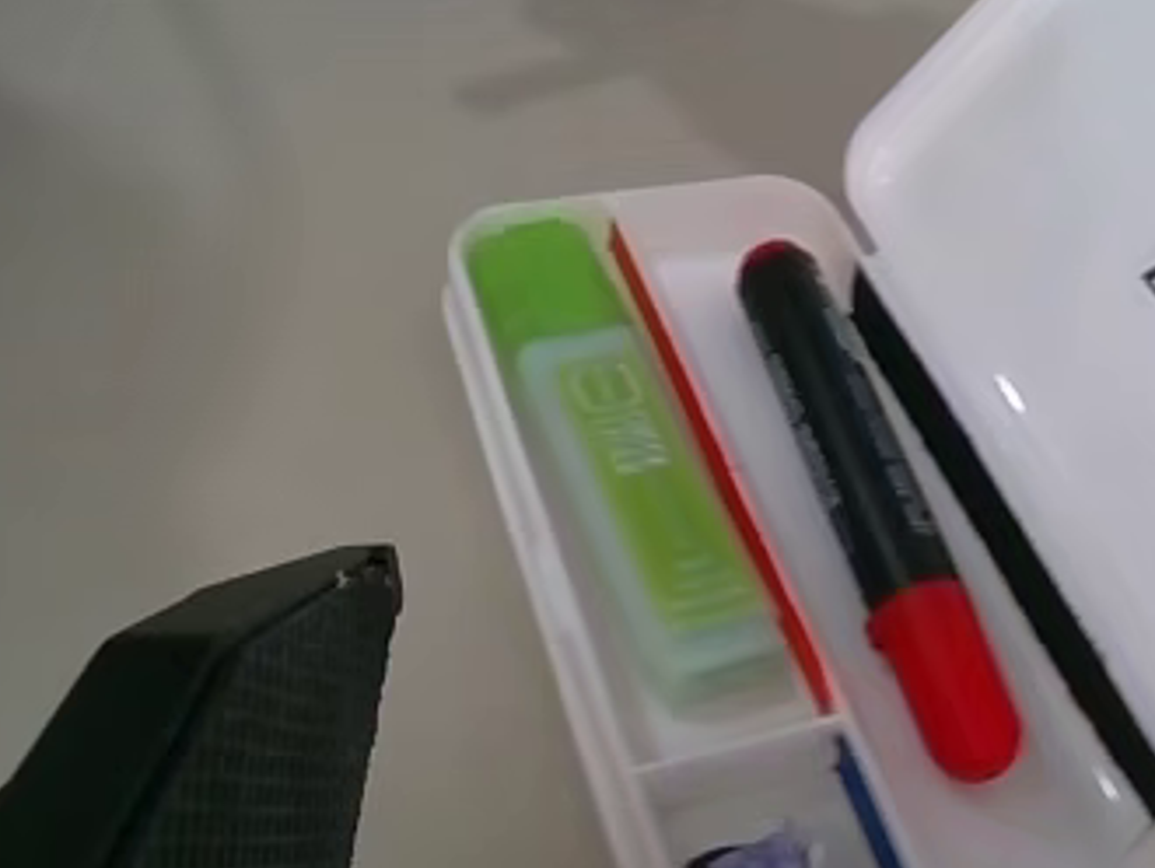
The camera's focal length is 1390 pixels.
Question: In terms of the image's left and right, which way does the green marker near (561,327) go to reach the red marker near (929,631)?
Answer: right

Question: Is the green marker near (561,327) too wide to be grasped by fingers that can open only to 5.1cm?
Answer: no

Question: For grasp planning: is the width of the red marker near (929,631) more than 3cm?
Answer: no

Question: Is the red marker near (929,631) down or up from the green marker near (561,327), going by the image?
Answer: down

